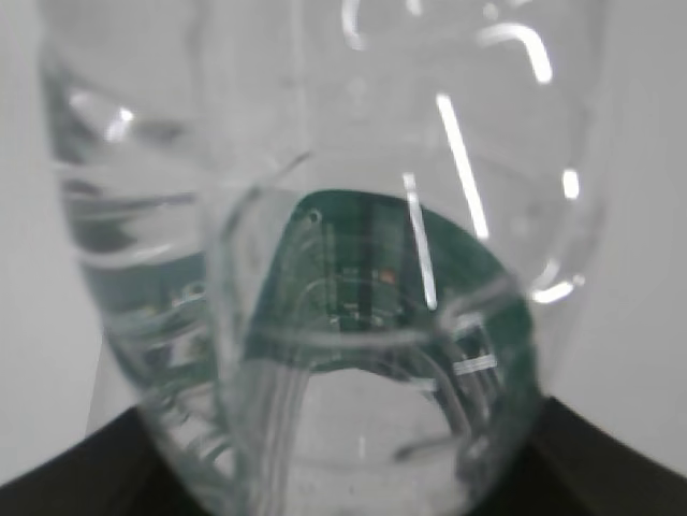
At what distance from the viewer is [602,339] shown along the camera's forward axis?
253 millimetres

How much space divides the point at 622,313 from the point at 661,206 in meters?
0.05

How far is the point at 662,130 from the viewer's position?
24.7 centimetres

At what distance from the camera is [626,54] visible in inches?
10.46

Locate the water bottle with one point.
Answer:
(323,270)

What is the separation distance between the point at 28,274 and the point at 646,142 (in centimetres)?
37.9

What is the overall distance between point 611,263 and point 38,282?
1.158ft

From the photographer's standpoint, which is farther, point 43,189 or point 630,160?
point 43,189

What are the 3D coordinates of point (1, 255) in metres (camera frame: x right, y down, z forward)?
(-0.223, 0.011, 0.344)

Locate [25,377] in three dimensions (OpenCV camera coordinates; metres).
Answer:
(-0.215, 0.093, 0.355)

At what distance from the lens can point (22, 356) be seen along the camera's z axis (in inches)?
14.00

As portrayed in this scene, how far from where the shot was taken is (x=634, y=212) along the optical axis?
25.0cm

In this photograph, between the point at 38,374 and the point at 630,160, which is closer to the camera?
the point at 630,160

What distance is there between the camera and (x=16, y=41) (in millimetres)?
355

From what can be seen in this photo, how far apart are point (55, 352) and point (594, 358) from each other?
0.33m

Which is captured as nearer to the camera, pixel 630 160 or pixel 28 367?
pixel 630 160

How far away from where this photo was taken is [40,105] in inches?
14.89

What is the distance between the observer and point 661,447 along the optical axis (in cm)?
23.2
